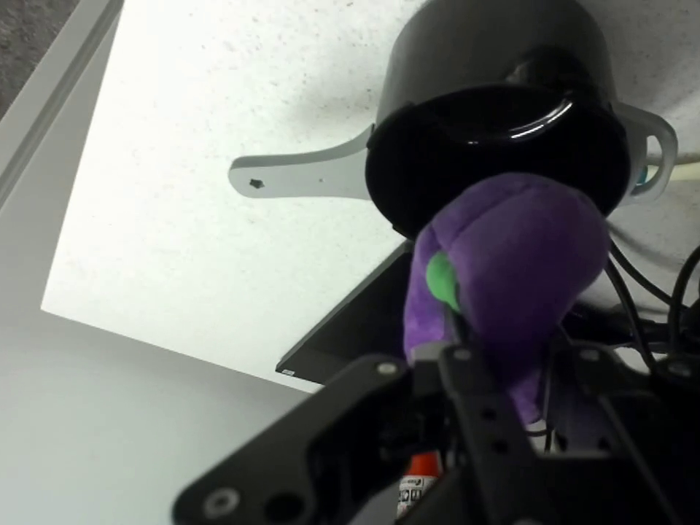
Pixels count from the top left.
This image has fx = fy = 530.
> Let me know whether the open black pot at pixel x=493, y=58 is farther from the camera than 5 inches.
Yes
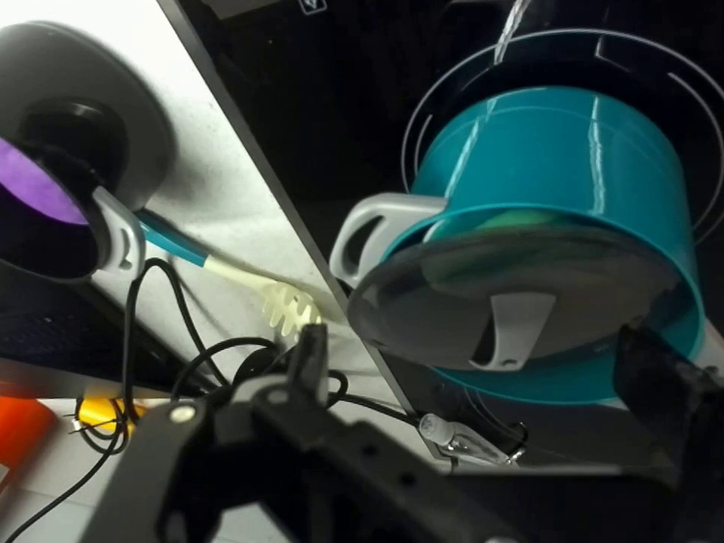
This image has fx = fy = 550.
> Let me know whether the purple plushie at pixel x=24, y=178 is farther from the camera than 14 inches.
No
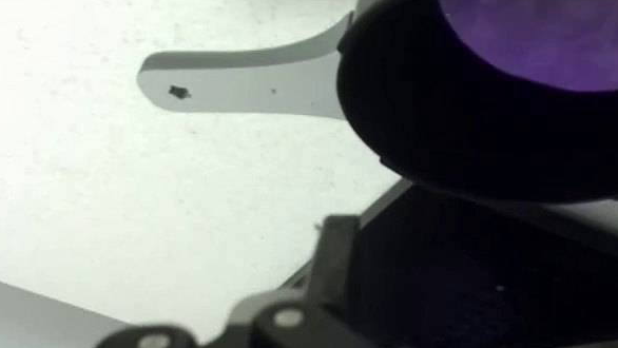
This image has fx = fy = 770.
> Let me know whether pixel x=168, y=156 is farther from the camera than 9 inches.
Yes
